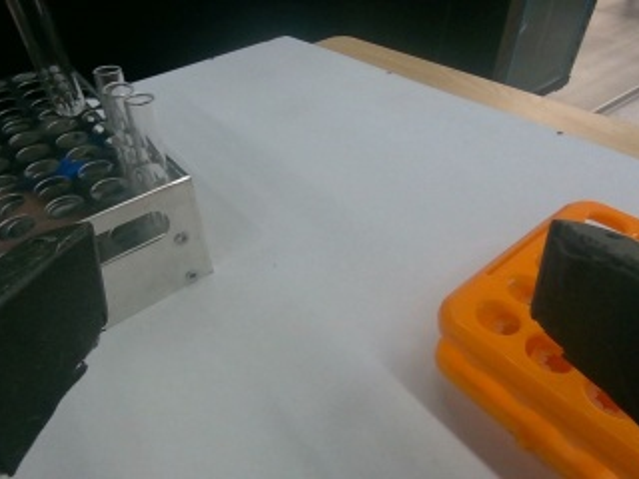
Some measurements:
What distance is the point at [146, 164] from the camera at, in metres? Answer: around 0.224 metres
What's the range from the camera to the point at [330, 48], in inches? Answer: around 24.3 inches
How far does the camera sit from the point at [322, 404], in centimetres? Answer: around 20.8 centimetres
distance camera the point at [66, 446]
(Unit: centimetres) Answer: around 19.1 centimetres
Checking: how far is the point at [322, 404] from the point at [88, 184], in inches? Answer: around 6.4 inches
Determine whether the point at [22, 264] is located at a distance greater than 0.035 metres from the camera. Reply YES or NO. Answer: YES
